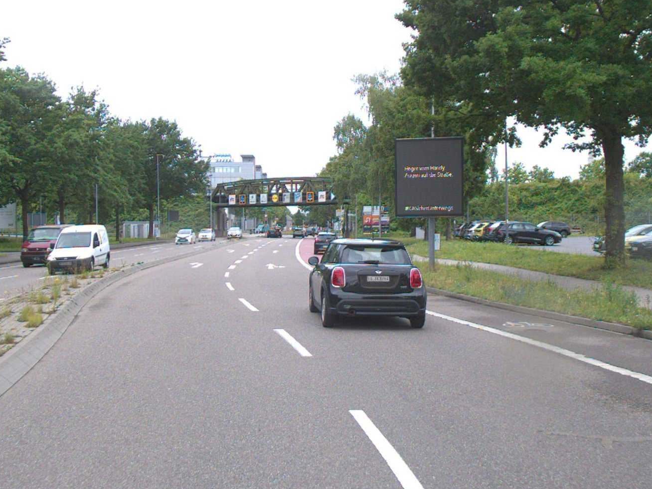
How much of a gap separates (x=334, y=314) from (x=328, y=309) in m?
0.60

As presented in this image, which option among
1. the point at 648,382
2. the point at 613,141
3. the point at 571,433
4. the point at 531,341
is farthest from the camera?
the point at 613,141

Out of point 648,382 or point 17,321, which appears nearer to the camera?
point 648,382

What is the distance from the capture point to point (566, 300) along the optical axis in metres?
16.3

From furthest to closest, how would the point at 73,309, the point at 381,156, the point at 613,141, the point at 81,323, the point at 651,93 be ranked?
the point at 381,156 > the point at 613,141 > the point at 651,93 > the point at 73,309 > the point at 81,323

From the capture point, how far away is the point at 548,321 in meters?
14.6

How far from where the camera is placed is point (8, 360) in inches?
333

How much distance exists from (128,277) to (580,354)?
18761mm

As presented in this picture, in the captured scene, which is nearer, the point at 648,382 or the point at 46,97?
the point at 648,382

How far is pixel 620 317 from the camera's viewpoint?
1369 centimetres

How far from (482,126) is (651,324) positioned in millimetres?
18208

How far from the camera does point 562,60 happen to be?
855 inches

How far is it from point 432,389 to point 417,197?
70.2ft

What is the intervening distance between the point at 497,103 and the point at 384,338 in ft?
61.3

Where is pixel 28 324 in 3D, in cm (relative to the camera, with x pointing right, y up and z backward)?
(-435, -111, -1172)

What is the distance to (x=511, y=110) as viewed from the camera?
26735mm

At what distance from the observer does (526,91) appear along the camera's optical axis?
23.4 m

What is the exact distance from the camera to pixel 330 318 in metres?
12.7

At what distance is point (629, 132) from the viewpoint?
26.5 m

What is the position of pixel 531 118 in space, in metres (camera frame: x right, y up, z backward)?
(6.79, 3.98, -26.69)

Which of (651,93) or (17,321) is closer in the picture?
(17,321)

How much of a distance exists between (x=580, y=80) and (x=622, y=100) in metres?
4.86

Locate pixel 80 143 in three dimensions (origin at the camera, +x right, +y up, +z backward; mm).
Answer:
(-19289, 7560, -62576)
